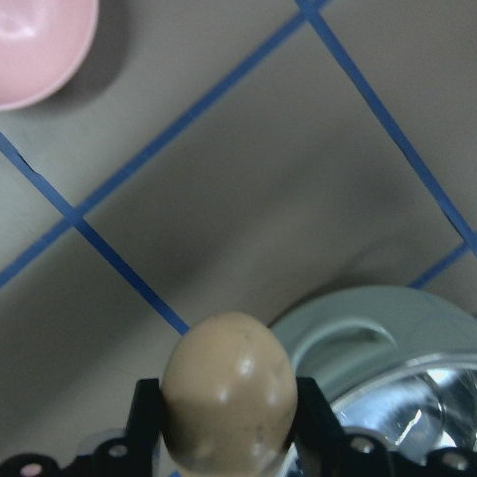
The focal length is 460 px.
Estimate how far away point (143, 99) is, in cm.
34.8
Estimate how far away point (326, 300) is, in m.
0.382
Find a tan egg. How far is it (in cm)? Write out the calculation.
Pixel: (229, 387)
Edge pixels: (163, 394), (296, 394)
Span in the image = 296 - 163 = 133 px
Actual span ≈ 4.1 cm
Depth = focal length · actual span / span in the image = 460 · 4.1 / 133 = 14.2 cm
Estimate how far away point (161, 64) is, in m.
0.343
